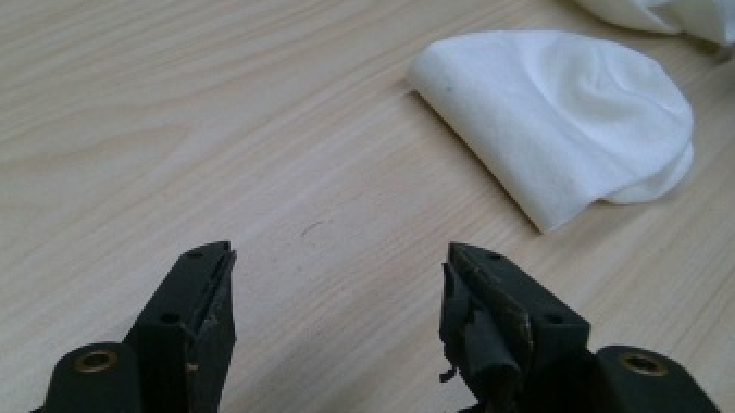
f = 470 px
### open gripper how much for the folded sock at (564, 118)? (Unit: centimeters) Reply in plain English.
The width of the folded sock at (564, 118) is 8.7 cm.

